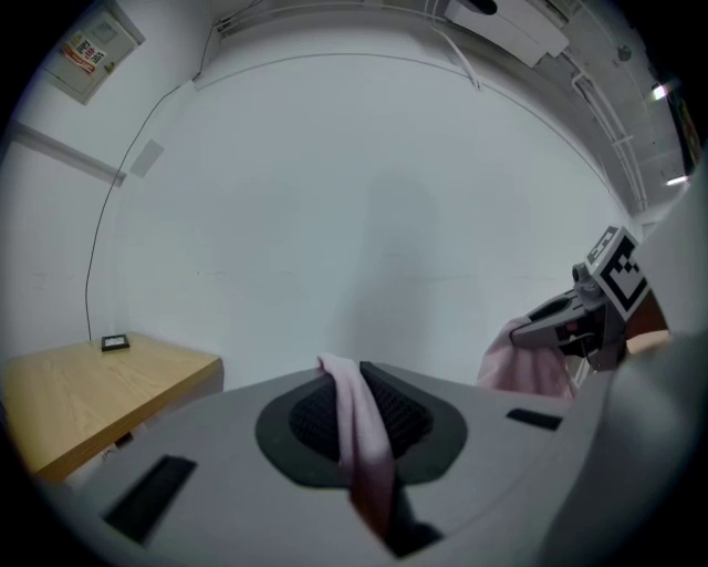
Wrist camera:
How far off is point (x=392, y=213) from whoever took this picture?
Its depth is about 445 millimetres.
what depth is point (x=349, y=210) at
Looks like 440 millimetres.
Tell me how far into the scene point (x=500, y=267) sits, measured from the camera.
Roughly 462 millimetres from the viewpoint.
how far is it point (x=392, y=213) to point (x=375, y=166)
Around 157 millimetres.
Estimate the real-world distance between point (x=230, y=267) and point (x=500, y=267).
Around 864 millimetres.
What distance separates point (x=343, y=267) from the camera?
About 441 millimetres.
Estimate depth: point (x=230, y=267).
Close to 425 millimetres.
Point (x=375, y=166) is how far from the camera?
Maybe 440 millimetres.
